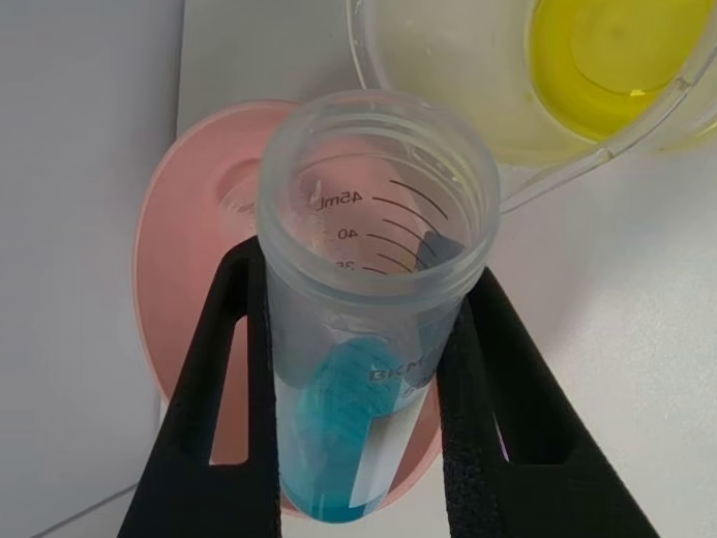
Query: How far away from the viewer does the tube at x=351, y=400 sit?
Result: Approximately 11.6 cm.
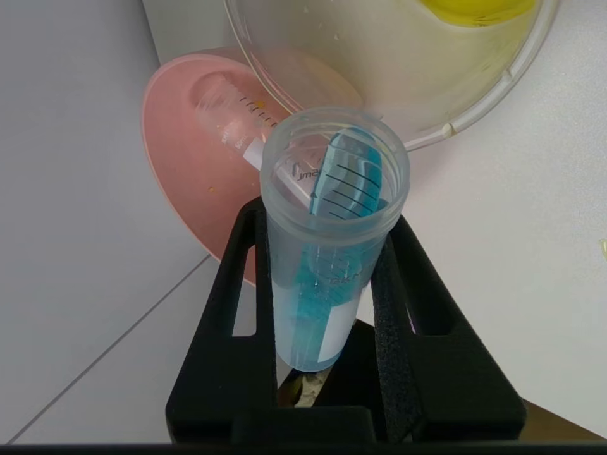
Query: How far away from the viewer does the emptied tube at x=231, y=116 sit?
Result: Approximately 23.4 cm.
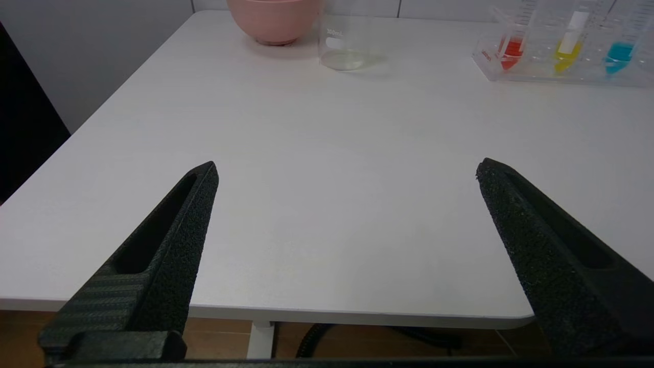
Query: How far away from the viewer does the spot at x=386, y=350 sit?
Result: Approximately 83.3 cm.
